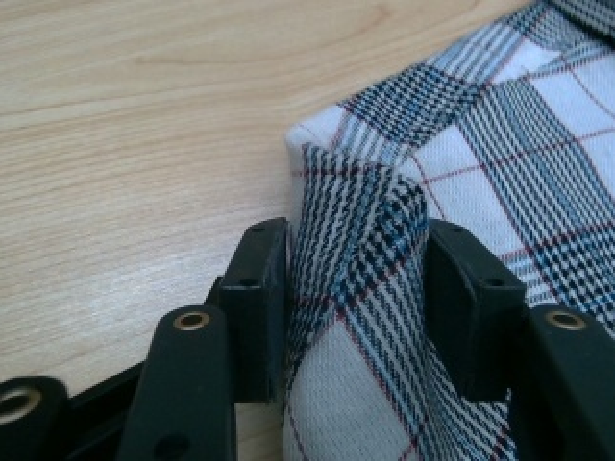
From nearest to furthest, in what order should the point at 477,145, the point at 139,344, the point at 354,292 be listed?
the point at 354,292, the point at 139,344, the point at 477,145

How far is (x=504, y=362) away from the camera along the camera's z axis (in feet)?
0.240

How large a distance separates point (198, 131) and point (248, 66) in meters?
0.033

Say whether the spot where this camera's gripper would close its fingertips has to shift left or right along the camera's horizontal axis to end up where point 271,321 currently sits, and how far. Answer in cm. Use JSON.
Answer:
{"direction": "left", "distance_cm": 1.8}

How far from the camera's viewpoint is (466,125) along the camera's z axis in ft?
0.467

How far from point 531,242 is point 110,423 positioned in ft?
0.367

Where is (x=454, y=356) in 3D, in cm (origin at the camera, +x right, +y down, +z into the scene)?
(2.8, 2.4, 7.8)

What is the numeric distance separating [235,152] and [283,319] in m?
0.067

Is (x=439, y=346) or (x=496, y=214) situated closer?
(x=439, y=346)

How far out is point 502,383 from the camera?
0.074 metres

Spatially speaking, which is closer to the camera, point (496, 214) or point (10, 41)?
point (496, 214)

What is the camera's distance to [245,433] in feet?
0.320

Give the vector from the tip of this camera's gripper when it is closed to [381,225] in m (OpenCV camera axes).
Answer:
(0.003, -0.009, -0.030)

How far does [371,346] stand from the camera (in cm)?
8.0

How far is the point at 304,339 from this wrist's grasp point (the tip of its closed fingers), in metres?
0.036

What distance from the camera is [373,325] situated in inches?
3.18

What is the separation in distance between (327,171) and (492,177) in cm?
7.0

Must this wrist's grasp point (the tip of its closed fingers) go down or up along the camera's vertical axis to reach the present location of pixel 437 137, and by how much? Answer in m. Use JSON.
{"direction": "up", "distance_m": 0.039}

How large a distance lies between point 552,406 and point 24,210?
13.9cm

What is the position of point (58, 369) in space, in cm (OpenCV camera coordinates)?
(-6.2, 3.5, 10.5)

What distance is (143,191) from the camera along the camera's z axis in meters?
0.128

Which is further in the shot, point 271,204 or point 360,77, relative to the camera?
point 360,77

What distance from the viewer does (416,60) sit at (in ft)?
0.503

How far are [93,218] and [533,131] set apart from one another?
146 mm

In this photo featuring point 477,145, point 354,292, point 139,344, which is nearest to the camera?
point 354,292

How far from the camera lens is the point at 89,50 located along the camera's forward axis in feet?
0.503

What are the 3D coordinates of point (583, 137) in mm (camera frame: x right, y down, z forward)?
(96, -33, 143)
